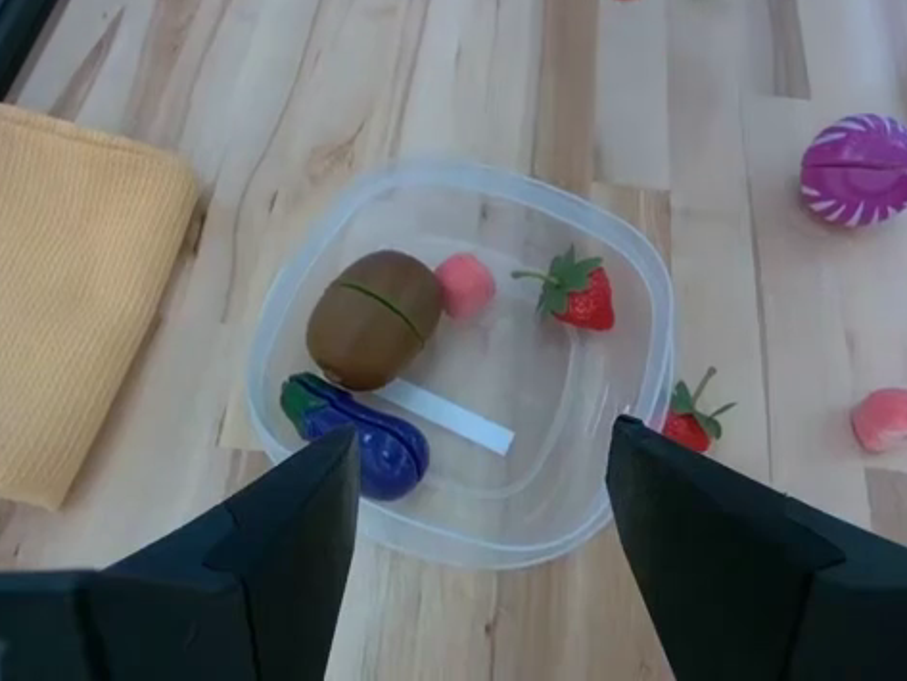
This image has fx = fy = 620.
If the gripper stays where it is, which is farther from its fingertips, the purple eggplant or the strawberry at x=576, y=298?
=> The strawberry
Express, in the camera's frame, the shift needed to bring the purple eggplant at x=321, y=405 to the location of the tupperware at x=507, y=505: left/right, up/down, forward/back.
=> 8.1 cm to the right, 4.6 cm down and 1.0 cm forward
